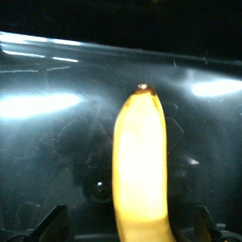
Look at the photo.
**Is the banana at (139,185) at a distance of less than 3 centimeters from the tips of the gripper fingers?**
no

